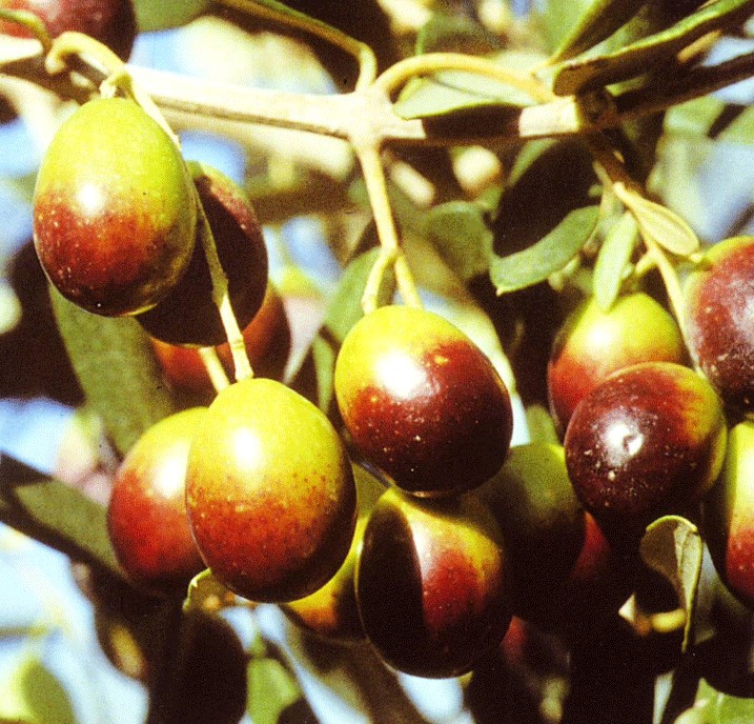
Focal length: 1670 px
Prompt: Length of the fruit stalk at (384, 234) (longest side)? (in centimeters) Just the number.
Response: 1.9

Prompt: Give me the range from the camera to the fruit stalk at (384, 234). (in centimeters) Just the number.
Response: 18.6

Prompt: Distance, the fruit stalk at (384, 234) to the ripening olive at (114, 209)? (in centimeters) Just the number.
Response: 3.7

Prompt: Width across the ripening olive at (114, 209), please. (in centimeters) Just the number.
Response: 1.6

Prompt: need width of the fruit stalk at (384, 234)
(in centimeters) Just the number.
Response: 0.2

